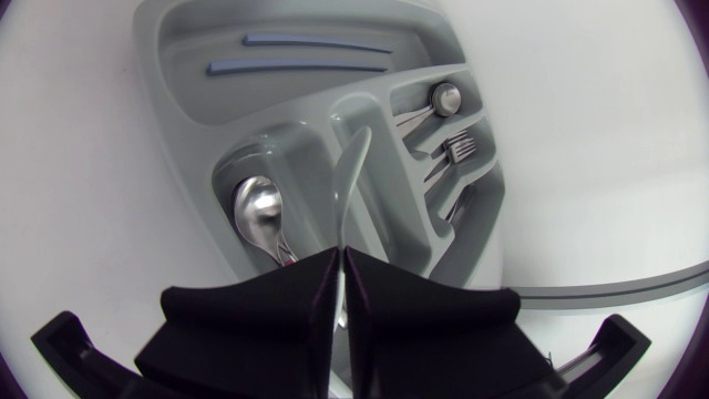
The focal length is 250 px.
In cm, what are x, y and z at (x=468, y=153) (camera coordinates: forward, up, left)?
(32.2, 4.7, -17.3)

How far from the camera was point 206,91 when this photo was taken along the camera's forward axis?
119mm

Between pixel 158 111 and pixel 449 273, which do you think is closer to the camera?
pixel 158 111

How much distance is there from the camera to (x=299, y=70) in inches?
6.52

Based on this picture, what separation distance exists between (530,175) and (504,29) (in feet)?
1.222

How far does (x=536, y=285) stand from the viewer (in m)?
0.643

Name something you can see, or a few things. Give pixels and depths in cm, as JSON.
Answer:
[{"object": "tray", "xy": [189, 133], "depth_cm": 8.4}, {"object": "spoon", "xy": [257, 211], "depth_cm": 12.2}, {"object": "fork", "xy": [460, 145], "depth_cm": 31.4}]

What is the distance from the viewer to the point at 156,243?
9.6 cm

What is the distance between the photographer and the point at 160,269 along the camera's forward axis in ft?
0.313

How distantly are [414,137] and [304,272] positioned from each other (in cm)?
19.9

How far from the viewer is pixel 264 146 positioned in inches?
5.09

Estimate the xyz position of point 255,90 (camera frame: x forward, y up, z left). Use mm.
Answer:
(140, 59, 55)

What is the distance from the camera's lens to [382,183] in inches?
6.78

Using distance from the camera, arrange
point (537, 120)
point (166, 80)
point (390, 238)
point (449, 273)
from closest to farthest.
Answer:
point (166, 80), point (390, 238), point (449, 273), point (537, 120)

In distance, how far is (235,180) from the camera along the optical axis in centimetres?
12.1

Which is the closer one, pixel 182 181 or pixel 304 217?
pixel 182 181

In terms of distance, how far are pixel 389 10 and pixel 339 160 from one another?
182 millimetres

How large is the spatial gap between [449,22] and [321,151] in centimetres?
29.6
